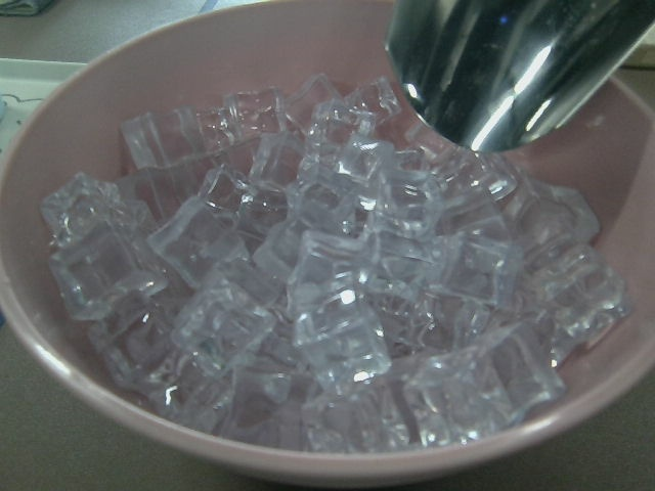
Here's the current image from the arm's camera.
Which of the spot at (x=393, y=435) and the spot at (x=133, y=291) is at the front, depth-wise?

The spot at (x=393, y=435)

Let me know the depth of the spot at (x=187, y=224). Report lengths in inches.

6.4 in

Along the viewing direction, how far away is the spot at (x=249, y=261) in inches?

6.5 in

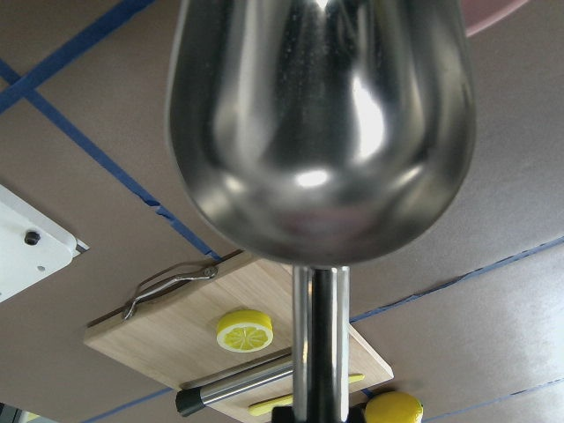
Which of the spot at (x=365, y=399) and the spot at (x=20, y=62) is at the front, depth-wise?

The spot at (x=20, y=62)

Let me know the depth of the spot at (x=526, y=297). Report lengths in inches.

19.4 in

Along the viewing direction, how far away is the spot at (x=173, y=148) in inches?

4.8 in

